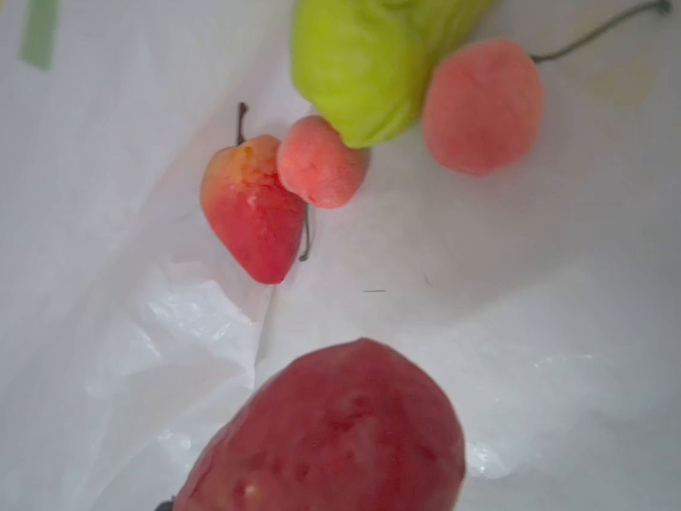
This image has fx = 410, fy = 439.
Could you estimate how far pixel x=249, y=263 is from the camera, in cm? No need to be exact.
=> 18 cm
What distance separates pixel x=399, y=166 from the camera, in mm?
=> 184 mm
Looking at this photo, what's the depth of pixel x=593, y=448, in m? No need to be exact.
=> 0.14 m
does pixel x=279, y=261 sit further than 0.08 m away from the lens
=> yes
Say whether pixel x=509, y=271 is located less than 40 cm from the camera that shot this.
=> yes
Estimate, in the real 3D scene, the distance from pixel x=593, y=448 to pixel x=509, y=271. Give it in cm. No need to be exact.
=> 6 cm
